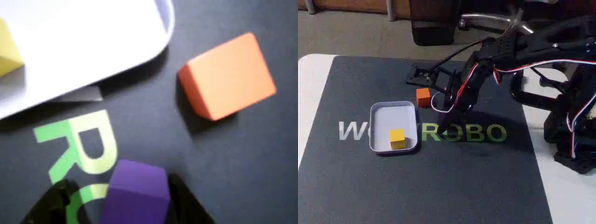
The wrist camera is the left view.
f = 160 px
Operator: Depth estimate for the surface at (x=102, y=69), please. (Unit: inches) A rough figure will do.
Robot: Looks like 4 in.
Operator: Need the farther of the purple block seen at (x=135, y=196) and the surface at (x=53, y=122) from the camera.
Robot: The surface at (x=53, y=122).
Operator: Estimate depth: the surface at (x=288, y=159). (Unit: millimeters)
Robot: Around 117 mm.
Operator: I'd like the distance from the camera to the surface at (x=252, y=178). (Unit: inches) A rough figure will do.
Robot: About 5 in from the camera.
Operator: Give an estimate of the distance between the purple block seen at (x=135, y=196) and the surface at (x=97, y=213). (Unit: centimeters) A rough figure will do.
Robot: The distance is about 6 cm.
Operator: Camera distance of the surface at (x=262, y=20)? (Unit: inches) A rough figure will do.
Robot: 4 in.
